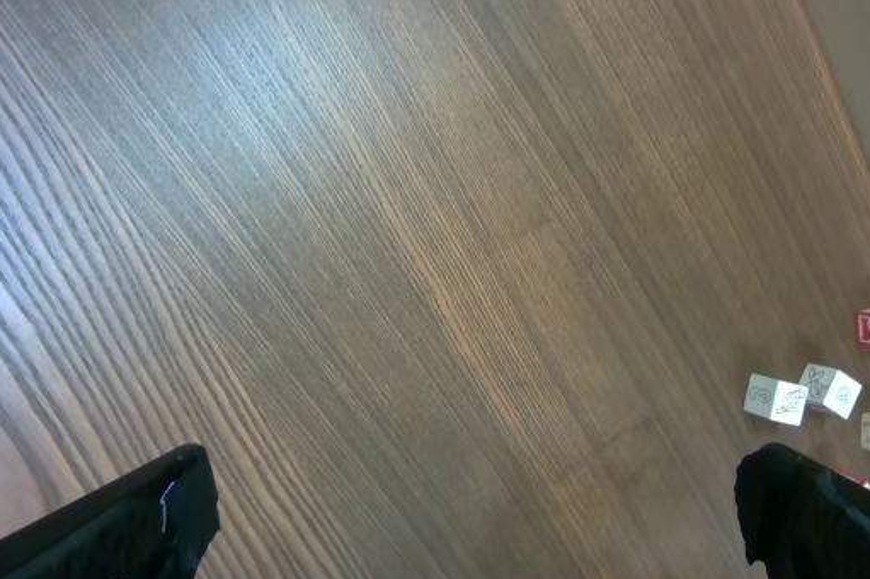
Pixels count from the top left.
In this image, is the tree cube at x=775, y=402 less than 80 cm from the tips of the fingers?
=> Yes
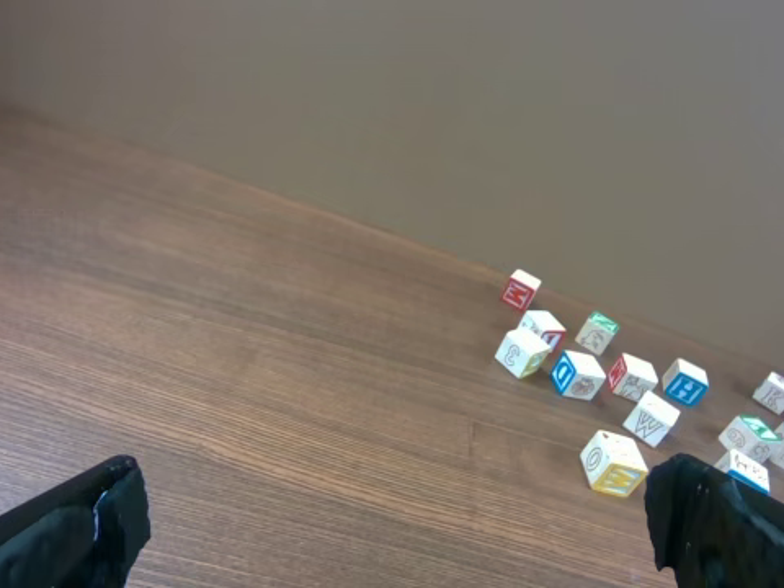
In this image, is the pale wooden letter cube at x=613, y=464 less than 60 cm from the tips of the fingers?
=> Yes
